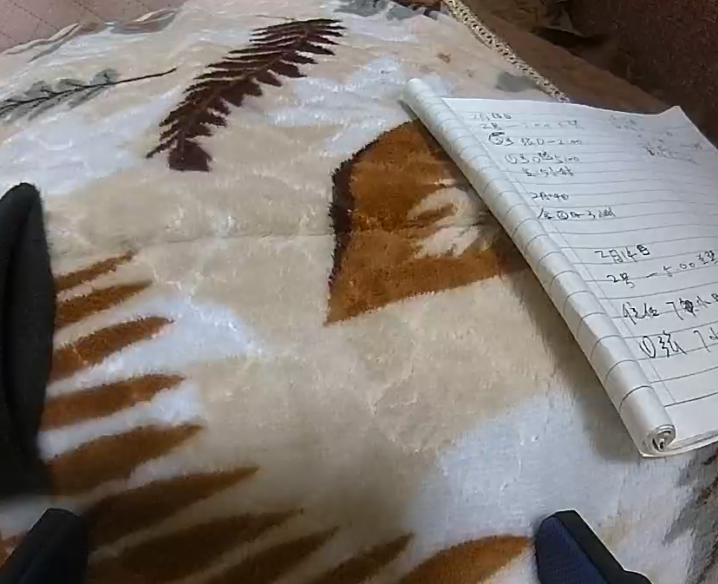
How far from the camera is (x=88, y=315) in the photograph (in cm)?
13.7

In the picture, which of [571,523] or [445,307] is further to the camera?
[445,307]

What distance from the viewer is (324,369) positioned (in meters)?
0.13

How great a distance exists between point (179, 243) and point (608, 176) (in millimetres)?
166

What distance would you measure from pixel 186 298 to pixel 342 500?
0.07 m

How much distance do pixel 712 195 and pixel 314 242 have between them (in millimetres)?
180

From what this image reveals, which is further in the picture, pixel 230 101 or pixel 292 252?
pixel 230 101

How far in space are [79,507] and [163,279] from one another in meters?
0.07

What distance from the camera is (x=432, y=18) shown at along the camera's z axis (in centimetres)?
35.3

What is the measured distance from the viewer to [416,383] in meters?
0.13

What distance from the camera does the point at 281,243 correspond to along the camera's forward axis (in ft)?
0.53

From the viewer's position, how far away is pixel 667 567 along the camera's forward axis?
0.09 m

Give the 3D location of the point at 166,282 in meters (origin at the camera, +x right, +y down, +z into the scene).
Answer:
(-0.055, -0.004, 0.148)

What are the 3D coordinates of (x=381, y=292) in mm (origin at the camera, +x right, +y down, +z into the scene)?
(6, 0, 149)

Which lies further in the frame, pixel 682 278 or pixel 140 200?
pixel 140 200

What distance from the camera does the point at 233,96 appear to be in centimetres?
23.7

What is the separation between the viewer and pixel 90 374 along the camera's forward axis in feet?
0.41

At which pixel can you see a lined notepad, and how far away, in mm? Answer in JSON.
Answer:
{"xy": [643, 259], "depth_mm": 160}
